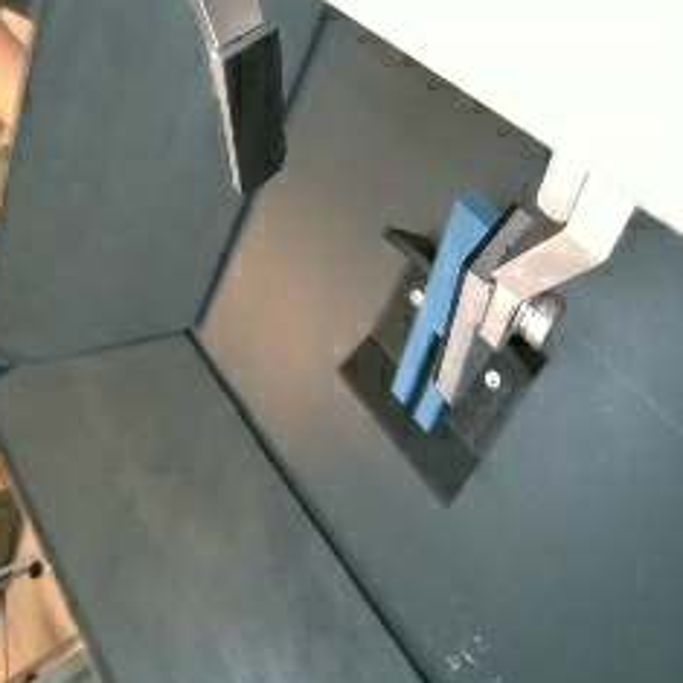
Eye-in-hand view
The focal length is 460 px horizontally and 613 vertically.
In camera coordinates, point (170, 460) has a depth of 45.8 centimetres.
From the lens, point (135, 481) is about 44.9 centimetres away.
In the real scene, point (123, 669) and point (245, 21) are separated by 41.8 centimetres, point to point.
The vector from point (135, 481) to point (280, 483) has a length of 14.8 centimetres.
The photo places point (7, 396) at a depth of 48.1 centimetres.
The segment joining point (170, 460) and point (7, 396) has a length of 19.8 centimetres.
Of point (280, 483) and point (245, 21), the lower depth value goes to point (245, 21).
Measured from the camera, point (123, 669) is 38.8 centimetres away.
